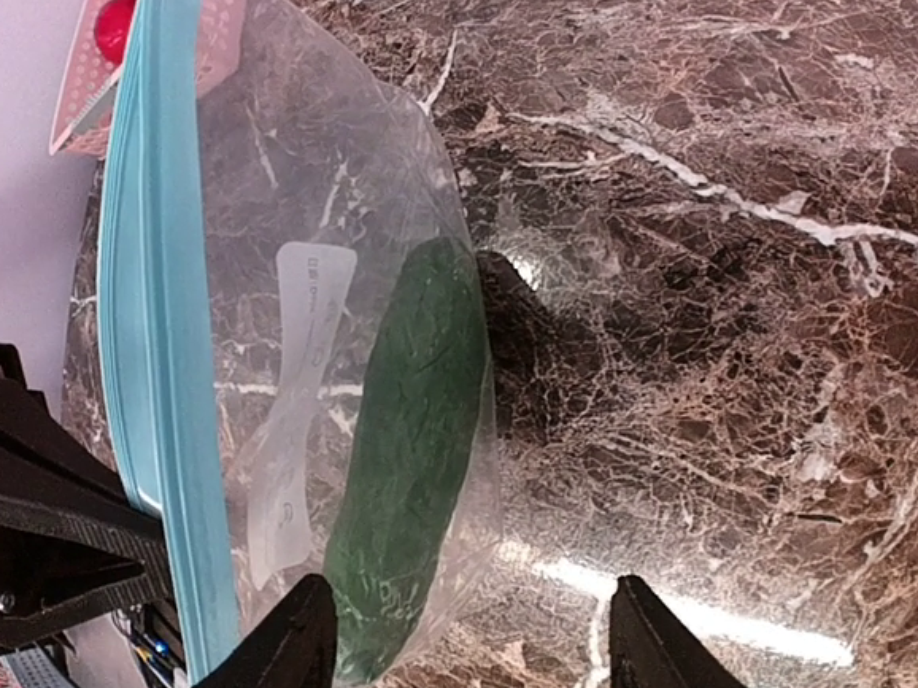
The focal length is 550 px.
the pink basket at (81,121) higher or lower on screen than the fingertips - higher
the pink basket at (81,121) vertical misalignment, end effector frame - 9.1 cm up
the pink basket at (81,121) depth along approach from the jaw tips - 30.6 cm
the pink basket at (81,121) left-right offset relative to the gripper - 30.8 cm left
